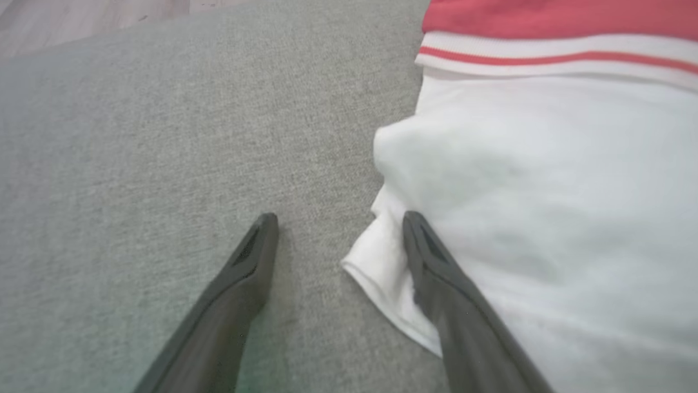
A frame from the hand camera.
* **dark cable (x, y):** not in view
* **camera depth of pixel (634, 373):** 66 mm
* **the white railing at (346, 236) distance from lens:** no white railing in this image
* **camera range to pixel (135, 144):** 126 mm
* **viewer distance to the garment at (572, 211):** 71 mm
